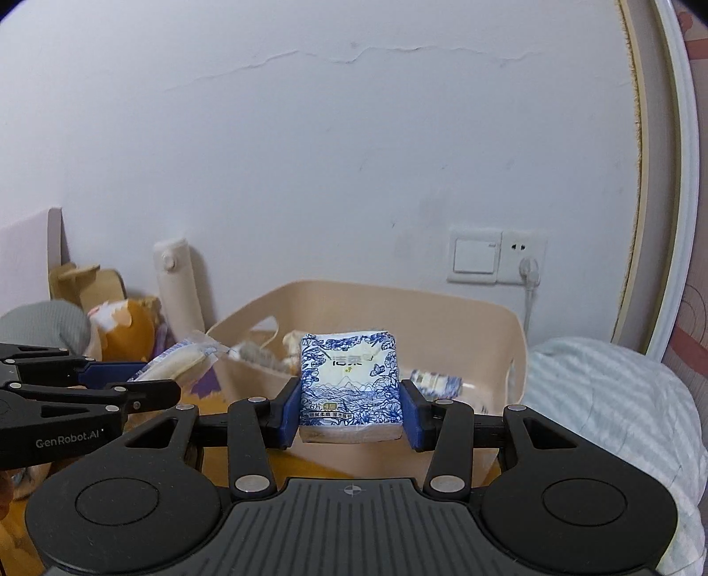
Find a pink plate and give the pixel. The camera can't see the pink plate from here.
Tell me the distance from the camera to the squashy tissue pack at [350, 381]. Maybe 14.0 centimetres.
